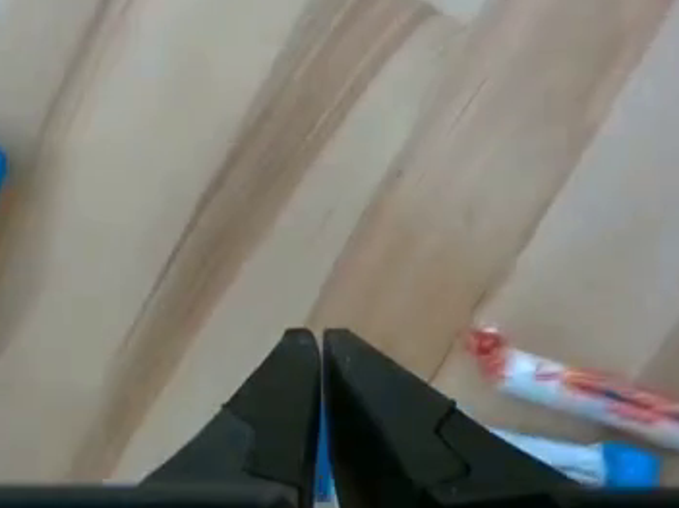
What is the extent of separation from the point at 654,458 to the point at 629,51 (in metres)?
0.109

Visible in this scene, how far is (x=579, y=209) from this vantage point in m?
0.179

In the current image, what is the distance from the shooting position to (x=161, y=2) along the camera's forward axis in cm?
17.9

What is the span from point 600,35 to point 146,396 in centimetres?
16.6

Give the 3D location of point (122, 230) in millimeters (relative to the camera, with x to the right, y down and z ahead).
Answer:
(-67, -7, 186)

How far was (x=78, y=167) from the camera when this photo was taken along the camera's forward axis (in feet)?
0.606

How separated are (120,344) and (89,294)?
0.018 metres

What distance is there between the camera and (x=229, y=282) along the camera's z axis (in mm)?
185

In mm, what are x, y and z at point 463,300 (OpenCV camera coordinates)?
(34, 13, 183)

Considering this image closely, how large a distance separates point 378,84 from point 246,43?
0.131ft

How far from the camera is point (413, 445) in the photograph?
67mm

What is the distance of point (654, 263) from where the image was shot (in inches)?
7.06

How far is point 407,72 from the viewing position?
17.8cm

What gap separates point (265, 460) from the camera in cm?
6.2

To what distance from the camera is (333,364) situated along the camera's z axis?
3.58 inches

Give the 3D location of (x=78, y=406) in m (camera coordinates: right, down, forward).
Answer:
(-0.083, 0.049, 0.191)

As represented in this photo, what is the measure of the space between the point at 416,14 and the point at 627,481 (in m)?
0.138

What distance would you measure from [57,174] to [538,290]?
0.146 m
